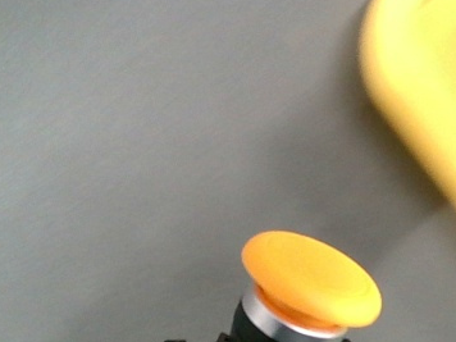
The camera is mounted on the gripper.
1. Where would you grab the yellow-capped button at (309, 282), its left or right side, to pull it in toward the middle of the image?
left
2. To set a sponge in the same half of the image as the yellow-capped button at (309, 282), should the robot put it in the right or left half?
right
